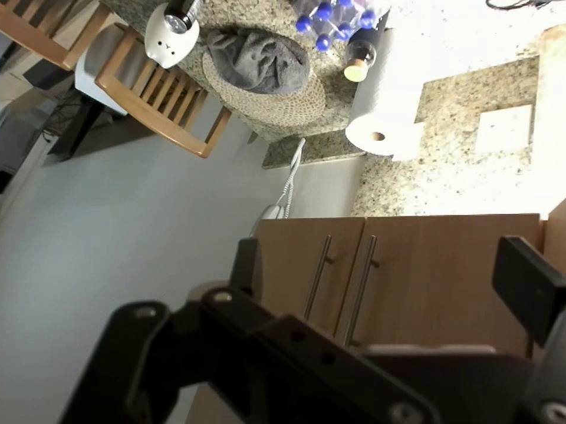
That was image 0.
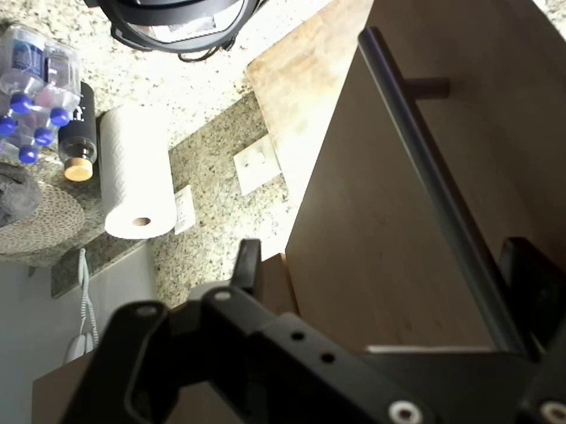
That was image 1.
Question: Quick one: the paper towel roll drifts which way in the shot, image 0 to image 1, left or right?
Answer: left

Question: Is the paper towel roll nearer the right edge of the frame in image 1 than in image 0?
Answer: no

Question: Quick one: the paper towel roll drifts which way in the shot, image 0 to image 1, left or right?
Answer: left

